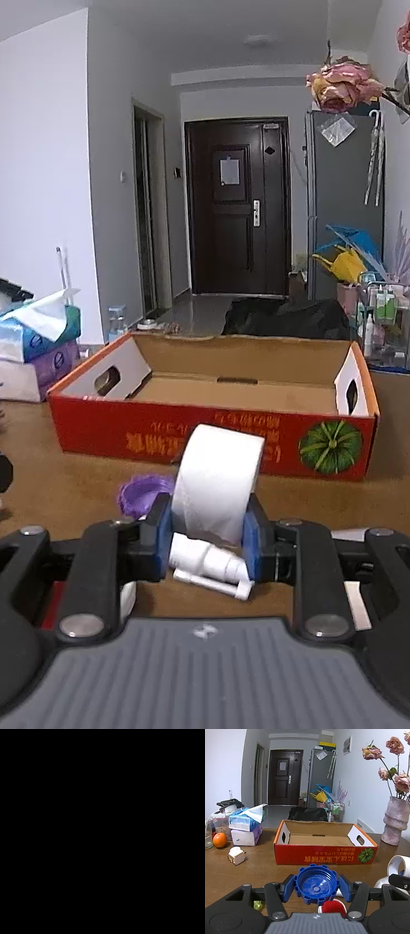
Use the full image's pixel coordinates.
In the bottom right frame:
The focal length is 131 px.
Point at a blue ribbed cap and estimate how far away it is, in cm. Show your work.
Position in the image: (316, 884)
Edge pixels: (295, 890), (338, 880)
Apparent size = √((338 - 295)² + (890 - 880)²) = 44 px
Actual size ≈ 4.9 cm
Distance from the camera = focal length · actual size / apparent size = 131 · 4.9 / 44 = 14.6 cm
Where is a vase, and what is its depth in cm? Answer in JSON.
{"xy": [396, 825], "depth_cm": 54.0}
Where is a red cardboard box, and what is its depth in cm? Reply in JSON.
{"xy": [318, 858], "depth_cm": 39.0}
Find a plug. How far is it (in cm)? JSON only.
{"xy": [236, 855], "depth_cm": 34.6}
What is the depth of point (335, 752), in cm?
246.4
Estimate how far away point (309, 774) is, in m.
2.704
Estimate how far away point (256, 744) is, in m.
2.343
